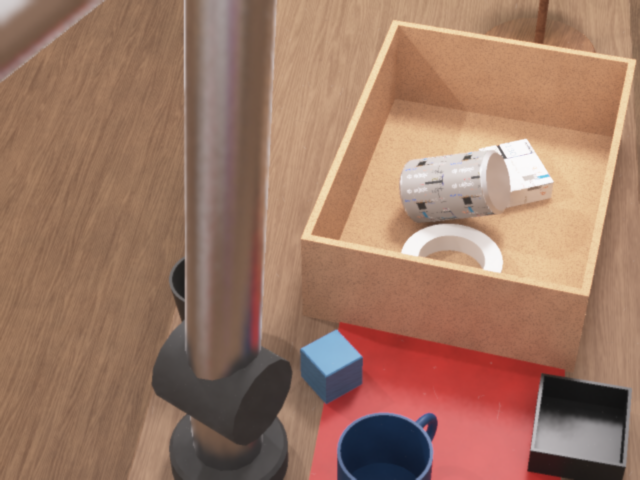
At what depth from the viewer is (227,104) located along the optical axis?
3.330 ft

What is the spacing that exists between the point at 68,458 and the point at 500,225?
36.63 inches

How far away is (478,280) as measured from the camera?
4.488 ft

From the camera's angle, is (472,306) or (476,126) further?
(476,126)

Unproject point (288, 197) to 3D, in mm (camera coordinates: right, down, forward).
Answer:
(-38, -51, 1620)

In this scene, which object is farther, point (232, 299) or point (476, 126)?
point (476, 126)

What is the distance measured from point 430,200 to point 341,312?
172 mm

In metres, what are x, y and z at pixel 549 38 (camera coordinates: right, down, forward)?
(0.311, -0.273, 1.818)

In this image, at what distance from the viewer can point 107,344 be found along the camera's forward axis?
2338 millimetres

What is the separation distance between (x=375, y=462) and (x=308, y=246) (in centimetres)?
23.5

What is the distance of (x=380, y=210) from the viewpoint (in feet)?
5.24

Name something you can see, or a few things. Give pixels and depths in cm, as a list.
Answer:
- can (455, 186): 150.4 cm
- block (331, 366): 136.9 cm

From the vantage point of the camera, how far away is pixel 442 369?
142.6 centimetres

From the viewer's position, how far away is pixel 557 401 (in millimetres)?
1390

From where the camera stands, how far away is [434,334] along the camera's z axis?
1.44 meters

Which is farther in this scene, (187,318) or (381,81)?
(381,81)

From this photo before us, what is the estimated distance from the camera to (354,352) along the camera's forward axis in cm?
138.2

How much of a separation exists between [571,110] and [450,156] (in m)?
0.23
